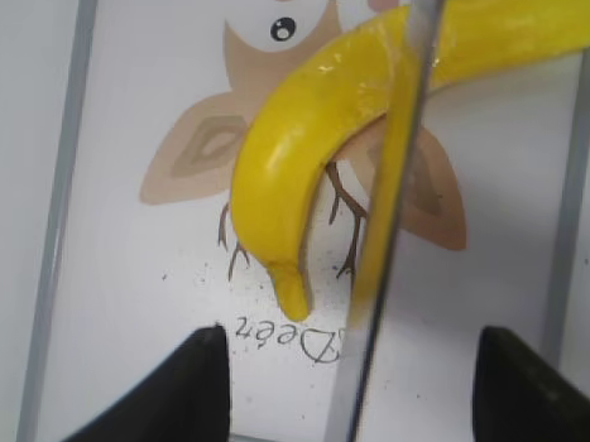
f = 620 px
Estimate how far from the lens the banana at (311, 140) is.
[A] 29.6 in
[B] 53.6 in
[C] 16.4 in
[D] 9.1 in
[D]

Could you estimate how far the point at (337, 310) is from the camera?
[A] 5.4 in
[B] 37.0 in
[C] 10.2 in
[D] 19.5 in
[C]

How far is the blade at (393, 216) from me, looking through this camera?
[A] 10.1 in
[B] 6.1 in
[A]

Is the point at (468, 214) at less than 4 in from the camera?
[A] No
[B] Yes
[A]

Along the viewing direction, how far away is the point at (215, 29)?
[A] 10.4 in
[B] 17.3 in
[A]

